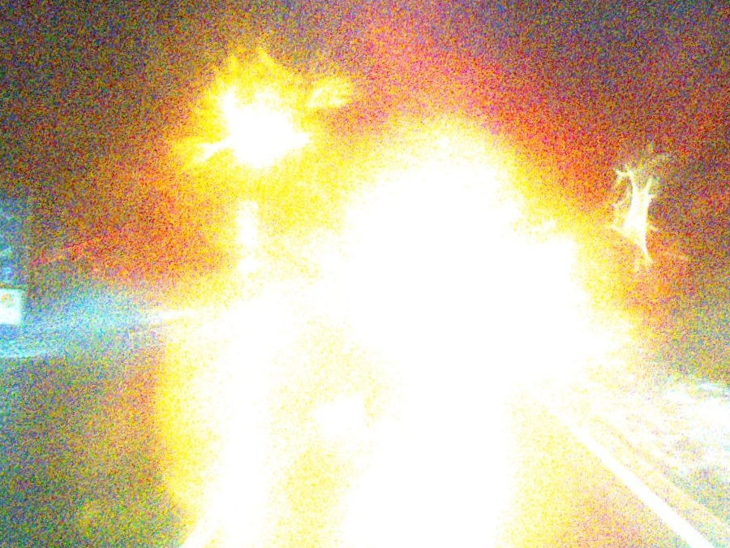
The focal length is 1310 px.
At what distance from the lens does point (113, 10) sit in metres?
45.1

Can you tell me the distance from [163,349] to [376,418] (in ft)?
38.3

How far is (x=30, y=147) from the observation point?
151ft

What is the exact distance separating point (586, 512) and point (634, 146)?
38.5 metres

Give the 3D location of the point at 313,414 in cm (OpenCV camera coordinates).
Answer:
(-56, 147, 1444)

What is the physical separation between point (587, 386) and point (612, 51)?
56.0 m

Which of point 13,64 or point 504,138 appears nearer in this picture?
point 13,64

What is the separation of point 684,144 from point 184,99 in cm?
1677

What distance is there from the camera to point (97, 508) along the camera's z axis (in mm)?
8863

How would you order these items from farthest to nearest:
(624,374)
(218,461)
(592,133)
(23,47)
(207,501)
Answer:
(592,133) → (23,47) → (624,374) → (218,461) → (207,501)

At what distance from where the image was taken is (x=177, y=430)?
12915mm

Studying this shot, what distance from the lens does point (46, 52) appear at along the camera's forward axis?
136ft

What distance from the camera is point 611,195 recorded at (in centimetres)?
4580

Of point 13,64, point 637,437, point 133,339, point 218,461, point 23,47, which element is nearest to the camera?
point 218,461

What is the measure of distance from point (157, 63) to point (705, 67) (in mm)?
33088

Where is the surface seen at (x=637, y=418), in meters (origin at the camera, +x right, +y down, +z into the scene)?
(2.90, 1.46, 13.77)

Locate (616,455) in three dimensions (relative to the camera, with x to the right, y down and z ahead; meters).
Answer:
(2.22, 1.52, 11.45)

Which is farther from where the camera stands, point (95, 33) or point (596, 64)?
point (596, 64)

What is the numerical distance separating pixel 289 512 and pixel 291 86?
37.1 metres

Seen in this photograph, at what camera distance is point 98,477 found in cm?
1006

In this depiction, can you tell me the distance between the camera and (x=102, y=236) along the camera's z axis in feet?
178

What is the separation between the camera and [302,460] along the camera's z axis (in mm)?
10935

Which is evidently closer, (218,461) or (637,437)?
(218,461)
